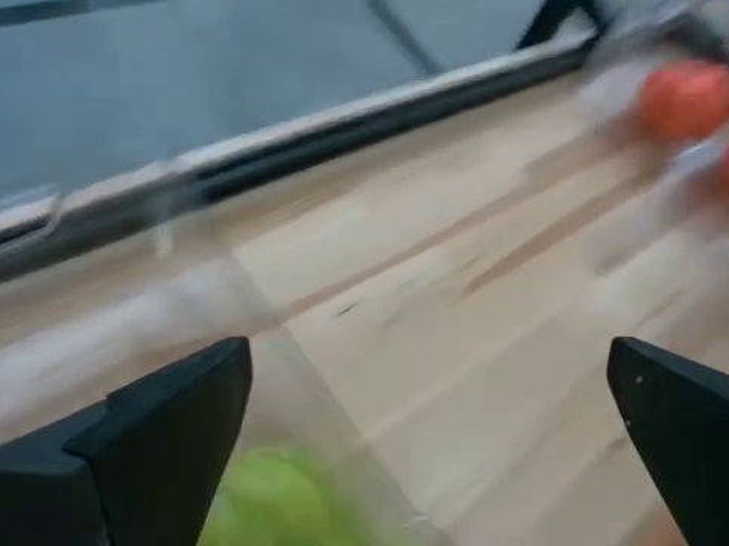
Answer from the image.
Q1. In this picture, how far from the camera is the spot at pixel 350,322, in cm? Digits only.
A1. 32.5

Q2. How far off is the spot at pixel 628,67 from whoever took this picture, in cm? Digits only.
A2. 52.3

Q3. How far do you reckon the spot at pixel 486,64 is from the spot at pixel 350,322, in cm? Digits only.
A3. 29.4

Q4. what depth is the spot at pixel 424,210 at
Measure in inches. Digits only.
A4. 14.9

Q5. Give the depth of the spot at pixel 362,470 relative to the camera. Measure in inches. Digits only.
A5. 11.2

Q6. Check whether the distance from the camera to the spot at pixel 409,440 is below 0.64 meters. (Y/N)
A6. Y.

